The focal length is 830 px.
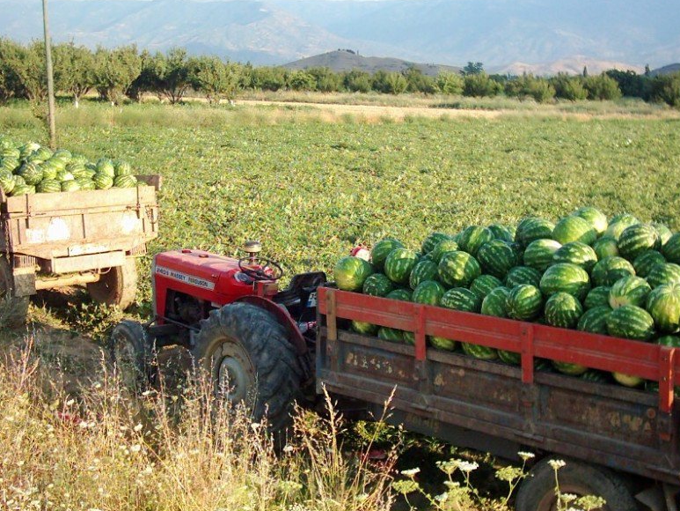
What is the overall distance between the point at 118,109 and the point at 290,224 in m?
26.3

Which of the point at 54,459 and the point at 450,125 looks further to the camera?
the point at 450,125

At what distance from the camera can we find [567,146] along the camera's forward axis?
102ft

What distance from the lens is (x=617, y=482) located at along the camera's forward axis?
172 inches

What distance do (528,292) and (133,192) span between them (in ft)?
23.2

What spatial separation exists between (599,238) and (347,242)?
336 inches

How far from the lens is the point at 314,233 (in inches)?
567

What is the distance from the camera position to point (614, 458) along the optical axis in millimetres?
4313

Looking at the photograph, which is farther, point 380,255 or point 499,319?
point 380,255

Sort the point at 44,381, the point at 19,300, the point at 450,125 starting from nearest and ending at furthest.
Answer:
the point at 44,381 → the point at 19,300 → the point at 450,125

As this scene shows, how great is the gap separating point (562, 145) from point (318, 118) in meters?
14.6

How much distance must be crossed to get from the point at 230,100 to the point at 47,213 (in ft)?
199

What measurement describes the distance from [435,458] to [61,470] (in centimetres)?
309

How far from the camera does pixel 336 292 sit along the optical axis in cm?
586

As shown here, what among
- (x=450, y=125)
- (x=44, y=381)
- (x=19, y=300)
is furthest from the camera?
(x=450, y=125)

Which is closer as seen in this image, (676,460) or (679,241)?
(676,460)

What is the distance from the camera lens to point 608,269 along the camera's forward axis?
16.3 feet

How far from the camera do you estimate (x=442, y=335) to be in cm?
512

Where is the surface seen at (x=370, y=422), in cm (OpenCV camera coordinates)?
(26, 139, 690)

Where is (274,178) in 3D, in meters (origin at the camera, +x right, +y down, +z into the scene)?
(-1.65, -1.92, 20.64)

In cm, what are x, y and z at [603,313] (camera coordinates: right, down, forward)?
(146, 32, 460)

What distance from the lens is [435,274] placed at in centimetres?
566

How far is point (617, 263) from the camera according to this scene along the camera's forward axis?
4.98 meters
